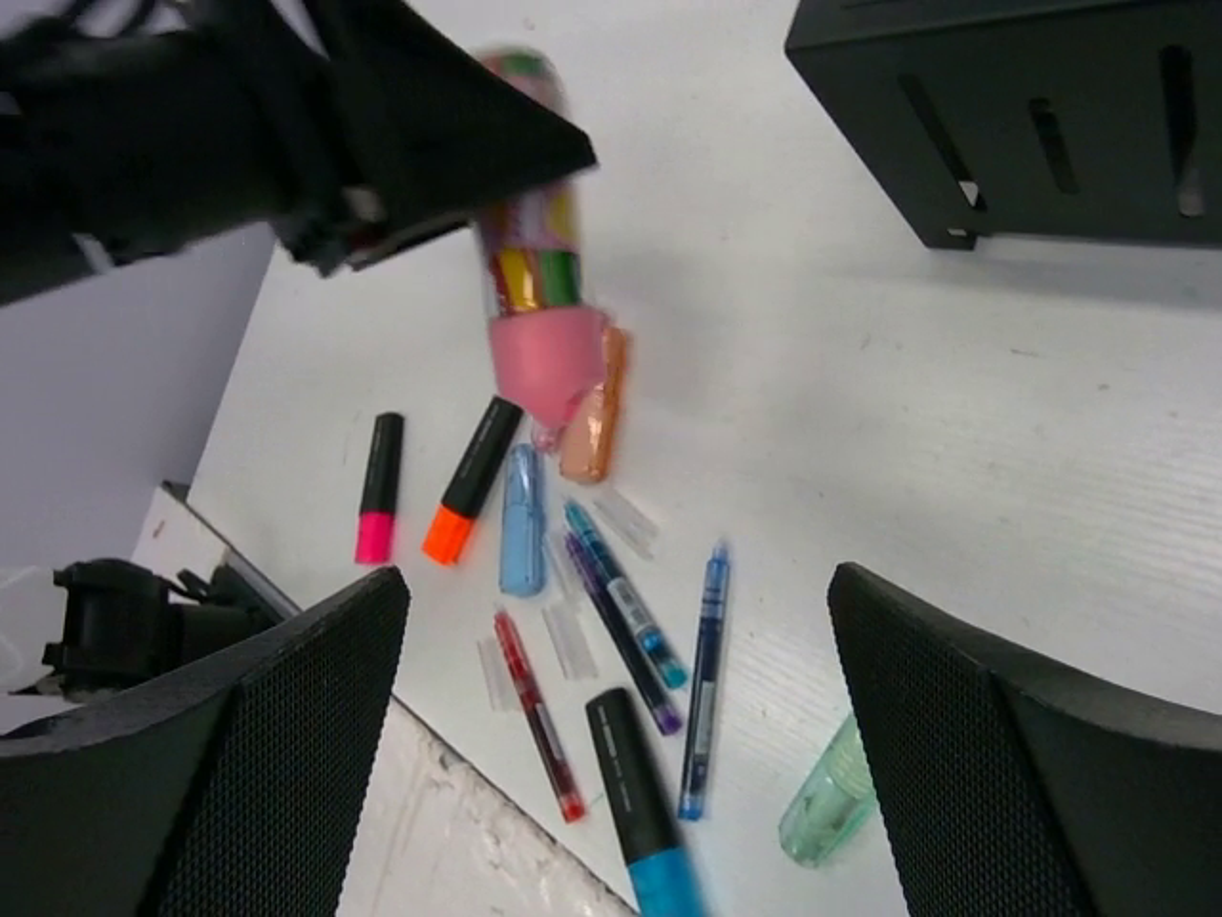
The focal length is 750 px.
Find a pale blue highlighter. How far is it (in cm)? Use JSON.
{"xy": [524, 520], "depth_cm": 41.0}
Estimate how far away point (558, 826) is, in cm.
36.2
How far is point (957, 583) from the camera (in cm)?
27.5
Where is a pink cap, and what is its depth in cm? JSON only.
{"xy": [548, 348], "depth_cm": 26.3}
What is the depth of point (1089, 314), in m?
0.267
